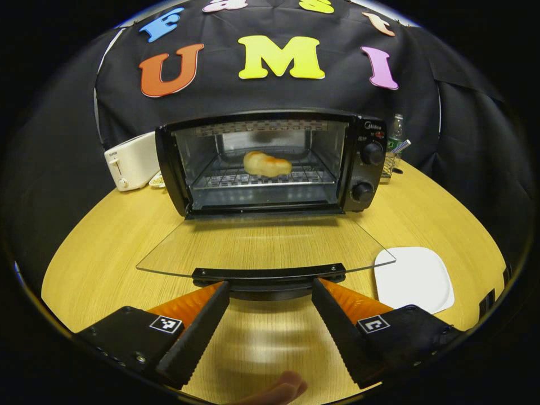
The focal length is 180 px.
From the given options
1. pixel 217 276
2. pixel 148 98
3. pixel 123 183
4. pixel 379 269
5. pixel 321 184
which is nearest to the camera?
pixel 217 276

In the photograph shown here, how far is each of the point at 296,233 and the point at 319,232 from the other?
35 mm

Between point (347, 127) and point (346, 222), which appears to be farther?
point (346, 222)

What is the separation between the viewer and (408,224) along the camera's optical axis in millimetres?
255

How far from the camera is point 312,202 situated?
275 millimetres

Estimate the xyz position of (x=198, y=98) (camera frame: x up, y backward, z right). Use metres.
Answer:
(0.441, -0.527, -0.269)

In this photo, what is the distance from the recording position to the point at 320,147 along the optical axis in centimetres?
32.7

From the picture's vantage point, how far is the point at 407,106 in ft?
1.703

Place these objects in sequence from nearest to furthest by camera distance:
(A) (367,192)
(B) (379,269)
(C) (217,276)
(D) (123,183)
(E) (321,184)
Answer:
(C) (217,276), (B) (379,269), (A) (367,192), (E) (321,184), (D) (123,183)

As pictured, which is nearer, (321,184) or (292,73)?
(321,184)

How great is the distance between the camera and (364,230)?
25.6 centimetres

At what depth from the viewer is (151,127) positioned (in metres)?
0.557

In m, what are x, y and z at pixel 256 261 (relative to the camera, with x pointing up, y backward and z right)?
(-0.087, -0.222, -0.017)

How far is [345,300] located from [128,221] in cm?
40.8

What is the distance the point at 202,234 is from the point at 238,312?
0.152 metres

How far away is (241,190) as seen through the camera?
0.968 feet

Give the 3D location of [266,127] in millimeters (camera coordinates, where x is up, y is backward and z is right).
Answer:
(107, -208, -5)

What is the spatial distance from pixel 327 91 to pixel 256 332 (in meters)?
0.779

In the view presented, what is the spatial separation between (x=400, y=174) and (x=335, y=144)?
35.1cm

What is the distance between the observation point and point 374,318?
63 mm

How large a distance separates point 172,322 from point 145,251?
0.752 ft

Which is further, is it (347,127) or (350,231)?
(350,231)

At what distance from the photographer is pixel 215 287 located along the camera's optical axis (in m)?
0.125
